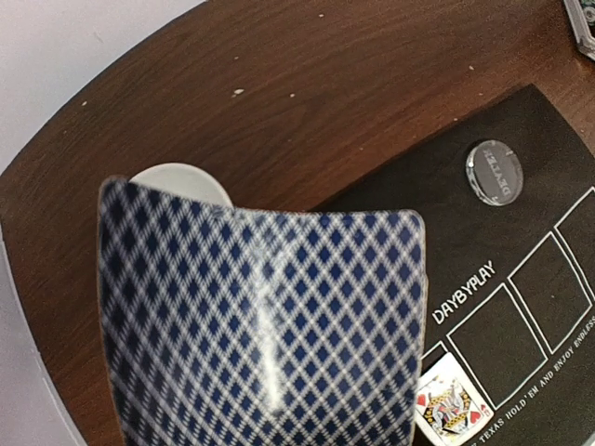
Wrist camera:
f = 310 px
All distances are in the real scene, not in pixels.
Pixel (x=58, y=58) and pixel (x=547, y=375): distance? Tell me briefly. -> Looks like 25.2in.
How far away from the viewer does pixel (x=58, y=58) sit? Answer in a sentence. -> It's about 10.2in away.
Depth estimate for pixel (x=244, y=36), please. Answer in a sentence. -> It's roughly 11.8in from the lens.
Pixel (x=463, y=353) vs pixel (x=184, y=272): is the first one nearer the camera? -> No
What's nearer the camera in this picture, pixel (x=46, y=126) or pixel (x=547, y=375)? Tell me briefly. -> Looks like pixel (x=547, y=375).
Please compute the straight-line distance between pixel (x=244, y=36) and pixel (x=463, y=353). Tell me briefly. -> Estimated: 15.2in.
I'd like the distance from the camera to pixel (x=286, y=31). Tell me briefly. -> Depth: 11.7in.
